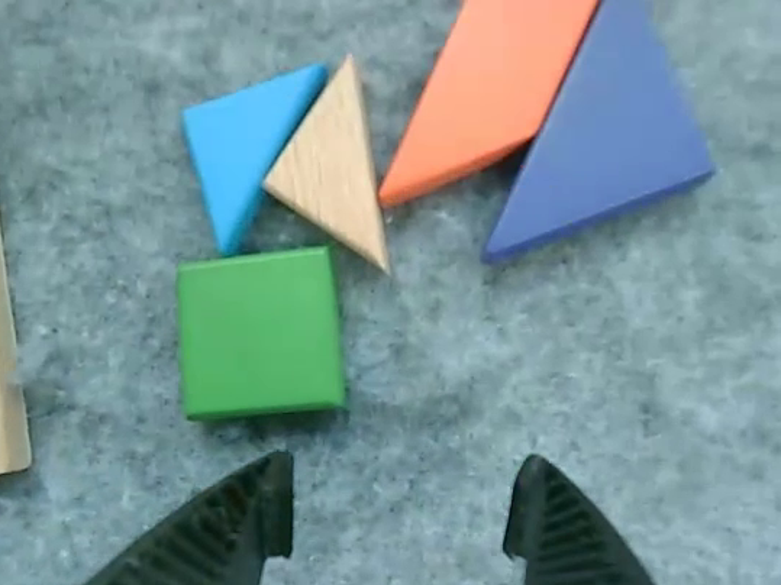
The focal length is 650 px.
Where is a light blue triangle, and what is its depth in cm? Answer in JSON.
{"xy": [238, 145], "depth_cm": 14.3}
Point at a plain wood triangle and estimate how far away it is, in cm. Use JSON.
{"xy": [332, 165], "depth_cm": 13.8}
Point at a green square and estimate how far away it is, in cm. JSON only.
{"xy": [261, 330], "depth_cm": 14.0}
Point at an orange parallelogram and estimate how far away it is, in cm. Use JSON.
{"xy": [491, 94], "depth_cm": 13.3}
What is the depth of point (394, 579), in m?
0.141
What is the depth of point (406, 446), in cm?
14.2
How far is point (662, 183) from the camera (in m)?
0.126
